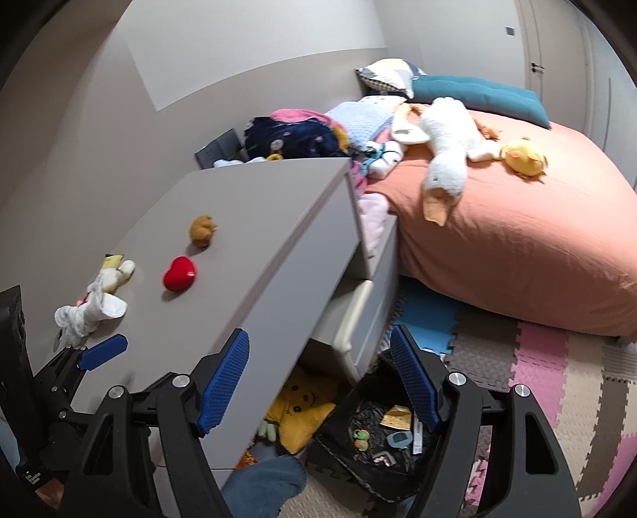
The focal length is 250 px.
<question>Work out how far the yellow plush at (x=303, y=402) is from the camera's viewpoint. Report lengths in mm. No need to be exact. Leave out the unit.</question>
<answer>743</answer>
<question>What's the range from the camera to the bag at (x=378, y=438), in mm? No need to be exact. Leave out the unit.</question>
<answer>658</answer>
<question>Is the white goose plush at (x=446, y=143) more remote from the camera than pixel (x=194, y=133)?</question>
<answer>yes</answer>
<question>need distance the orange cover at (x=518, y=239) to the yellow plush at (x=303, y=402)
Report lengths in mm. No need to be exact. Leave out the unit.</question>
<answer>876</answer>
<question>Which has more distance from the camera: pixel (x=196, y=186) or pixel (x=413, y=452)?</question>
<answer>pixel (x=413, y=452)</answer>
